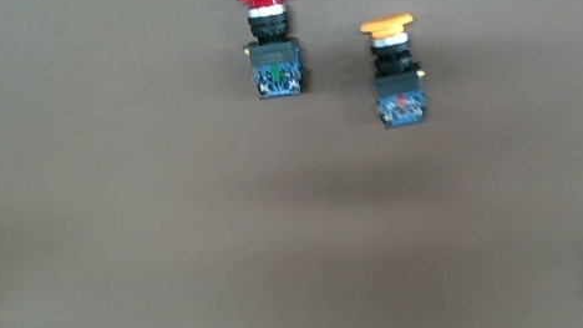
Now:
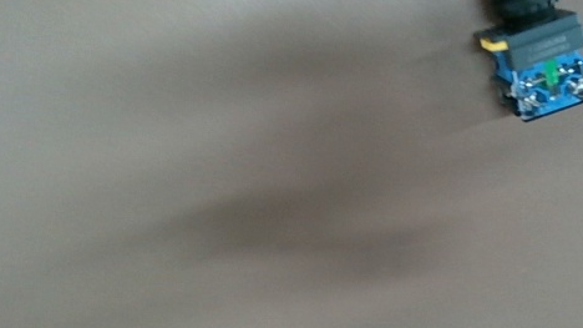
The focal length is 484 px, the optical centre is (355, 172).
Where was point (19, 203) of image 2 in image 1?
out of view
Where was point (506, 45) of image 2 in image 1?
[249, 51]
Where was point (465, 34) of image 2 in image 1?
[243, 42]
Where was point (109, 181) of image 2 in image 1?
[30, 82]
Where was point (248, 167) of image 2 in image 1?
[112, 93]
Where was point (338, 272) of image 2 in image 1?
[159, 172]
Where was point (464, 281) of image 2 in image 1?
[237, 197]
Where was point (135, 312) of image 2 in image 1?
[33, 168]
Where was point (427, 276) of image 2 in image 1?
[214, 188]
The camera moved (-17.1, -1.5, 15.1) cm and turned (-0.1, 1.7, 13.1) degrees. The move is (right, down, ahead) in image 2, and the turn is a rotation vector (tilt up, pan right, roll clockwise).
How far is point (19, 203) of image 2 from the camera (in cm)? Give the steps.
Same point in image 1: out of view, so can't triangulate
Depth ≈ 24.2 cm
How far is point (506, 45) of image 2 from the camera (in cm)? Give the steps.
Same point in image 1: (249, 51)
Lens distortion: small
Corrected for the turn = (249, 51) rotated by (0.1, -1.7, -13.1) degrees = (209, 78)
Disparity in x = 209 - 506 = -297 px
Pixels from centre = 209 - 355 = -146 px
Depth = (focal length * move right - pixels from centre * move ahead) / disparity = (484 * (-17.1) - (-146) * 15.1) / (-297) = (-8276.4 - (-2204.6)) / (-297) = -6071.8 / (-297) = 20.4 cm
